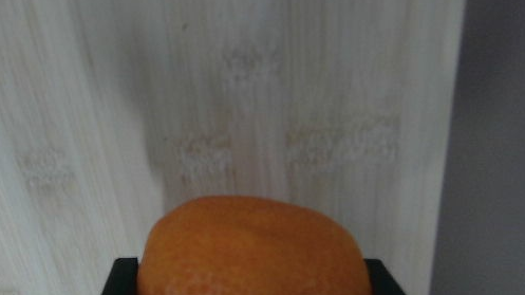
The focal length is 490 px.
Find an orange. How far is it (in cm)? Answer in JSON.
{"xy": [254, 286], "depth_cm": 11.7}
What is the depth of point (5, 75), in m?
0.199
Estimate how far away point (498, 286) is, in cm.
26.2
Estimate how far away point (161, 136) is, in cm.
21.2
